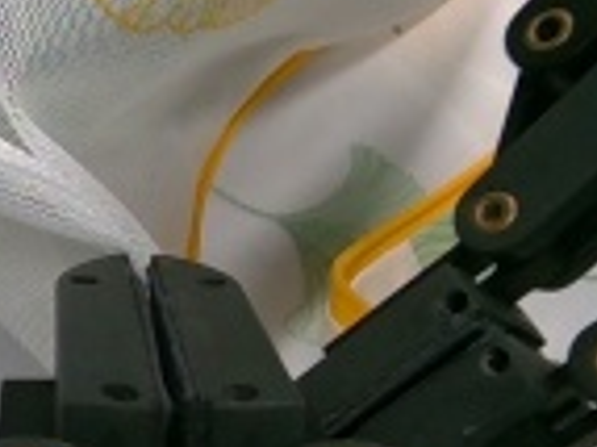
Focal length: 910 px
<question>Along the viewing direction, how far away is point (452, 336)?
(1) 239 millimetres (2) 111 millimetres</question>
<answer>2</answer>
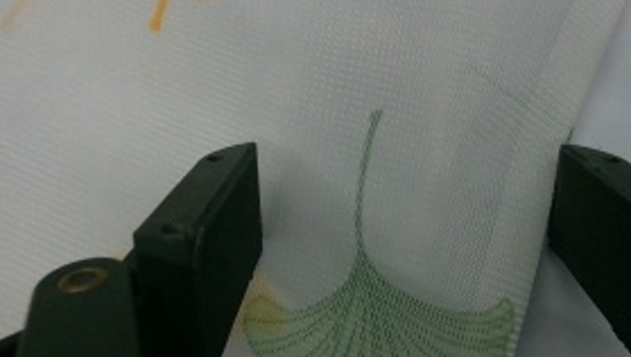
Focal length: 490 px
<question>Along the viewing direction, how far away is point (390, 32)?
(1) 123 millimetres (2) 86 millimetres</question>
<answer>1</answer>
